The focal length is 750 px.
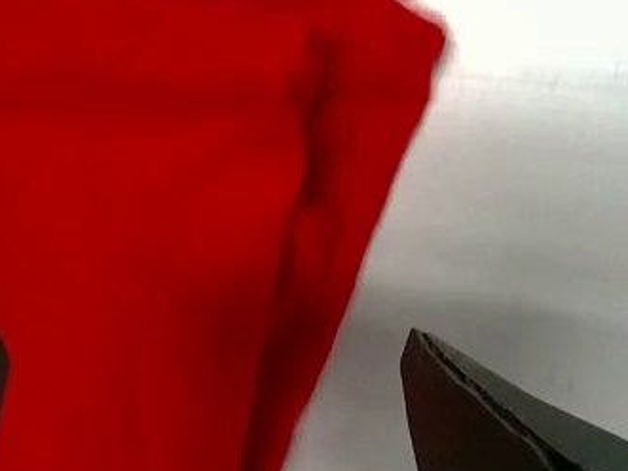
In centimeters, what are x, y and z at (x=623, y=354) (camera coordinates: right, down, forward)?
(9.4, 3.7, 23.7)

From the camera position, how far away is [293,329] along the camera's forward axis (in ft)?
0.800

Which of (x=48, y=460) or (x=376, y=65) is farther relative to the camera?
(x=48, y=460)

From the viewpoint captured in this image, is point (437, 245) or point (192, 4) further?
point (437, 245)

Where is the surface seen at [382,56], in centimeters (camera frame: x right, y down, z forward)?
(2.1, -5.5, 23.5)

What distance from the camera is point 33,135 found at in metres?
0.242

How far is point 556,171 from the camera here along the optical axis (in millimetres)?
232

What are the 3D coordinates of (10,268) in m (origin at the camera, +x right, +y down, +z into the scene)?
(-0.105, 0.011, 0.248)

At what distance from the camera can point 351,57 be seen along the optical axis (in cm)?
23.5

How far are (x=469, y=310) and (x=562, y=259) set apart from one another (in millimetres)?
32

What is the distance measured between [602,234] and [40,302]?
0.596 ft

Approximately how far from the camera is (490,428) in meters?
0.103

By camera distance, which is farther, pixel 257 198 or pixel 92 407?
pixel 92 407

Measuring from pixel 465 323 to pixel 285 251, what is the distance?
64mm

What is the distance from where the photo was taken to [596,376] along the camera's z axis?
0.240m

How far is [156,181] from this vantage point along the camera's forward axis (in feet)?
0.765

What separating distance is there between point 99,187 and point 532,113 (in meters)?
0.136

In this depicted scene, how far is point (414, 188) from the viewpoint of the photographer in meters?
0.243

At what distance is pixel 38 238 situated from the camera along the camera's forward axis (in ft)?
0.802

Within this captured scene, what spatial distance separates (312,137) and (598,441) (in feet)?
0.520

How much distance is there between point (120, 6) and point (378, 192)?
99mm
